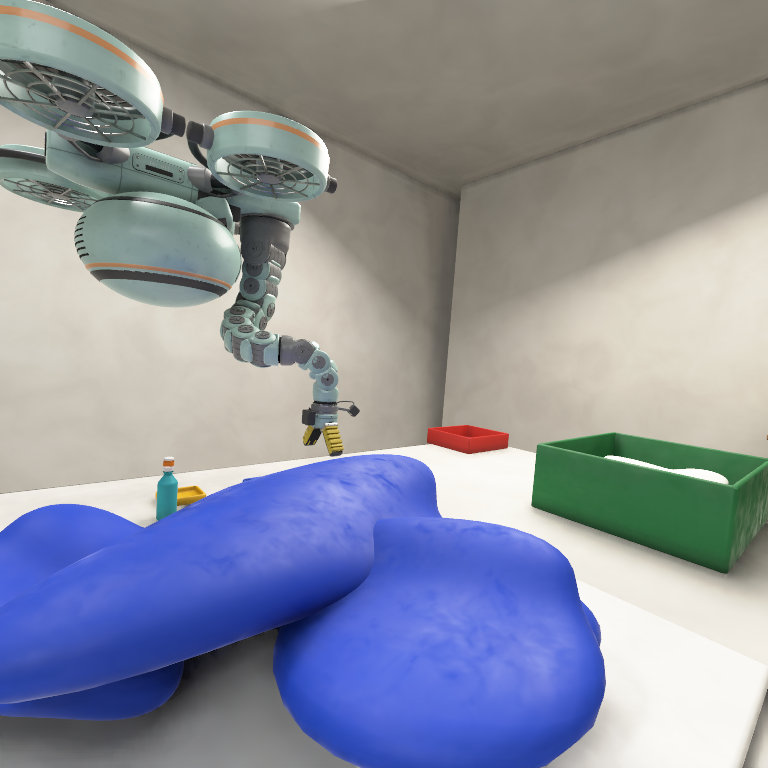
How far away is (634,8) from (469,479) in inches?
83.43

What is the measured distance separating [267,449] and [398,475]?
2.425m

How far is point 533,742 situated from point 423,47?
263.4 centimetres

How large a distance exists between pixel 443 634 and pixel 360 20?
98.09 inches

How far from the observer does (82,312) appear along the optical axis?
214.1cm

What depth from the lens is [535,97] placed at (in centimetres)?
237.4

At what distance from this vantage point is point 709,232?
7.437 ft

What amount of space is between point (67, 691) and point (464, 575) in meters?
0.305

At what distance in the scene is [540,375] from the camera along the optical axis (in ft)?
9.874

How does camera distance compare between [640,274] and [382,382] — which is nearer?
[640,274]

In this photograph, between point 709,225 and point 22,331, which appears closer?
point 22,331

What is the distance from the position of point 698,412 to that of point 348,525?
8.440ft

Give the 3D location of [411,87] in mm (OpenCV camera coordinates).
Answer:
(159, -1715, 2366)

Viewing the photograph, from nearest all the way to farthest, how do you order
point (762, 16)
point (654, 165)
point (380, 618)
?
point (380, 618), point (762, 16), point (654, 165)

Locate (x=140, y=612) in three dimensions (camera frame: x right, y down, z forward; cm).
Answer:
(-16.5, 15.4, 27.7)

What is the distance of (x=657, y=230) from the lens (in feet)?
8.061

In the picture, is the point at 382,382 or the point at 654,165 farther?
the point at 382,382

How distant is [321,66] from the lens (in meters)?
2.248

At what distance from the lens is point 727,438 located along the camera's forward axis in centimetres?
219.4

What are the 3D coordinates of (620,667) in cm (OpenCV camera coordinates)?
(33.2, 39.8, 57.4)

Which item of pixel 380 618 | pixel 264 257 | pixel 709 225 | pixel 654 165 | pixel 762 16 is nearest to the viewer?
pixel 380 618

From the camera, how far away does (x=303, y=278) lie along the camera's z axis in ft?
9.663

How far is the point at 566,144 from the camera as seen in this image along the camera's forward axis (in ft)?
9.316
